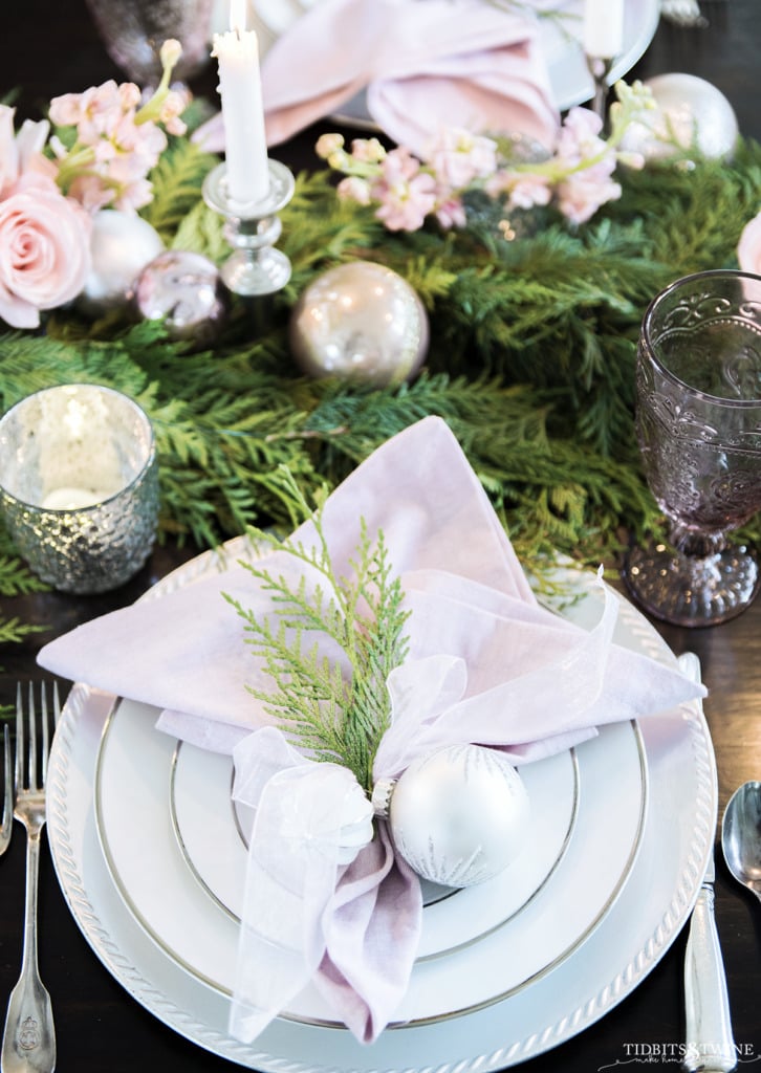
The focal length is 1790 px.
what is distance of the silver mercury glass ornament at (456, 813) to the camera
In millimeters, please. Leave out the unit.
811
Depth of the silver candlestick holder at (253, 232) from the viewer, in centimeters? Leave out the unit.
107.3
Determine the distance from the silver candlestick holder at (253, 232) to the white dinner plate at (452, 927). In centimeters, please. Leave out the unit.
45.0
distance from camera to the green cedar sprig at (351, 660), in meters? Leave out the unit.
0.883
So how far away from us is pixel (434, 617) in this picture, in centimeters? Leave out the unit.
91.7
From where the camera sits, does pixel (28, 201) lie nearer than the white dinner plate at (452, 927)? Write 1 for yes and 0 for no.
0
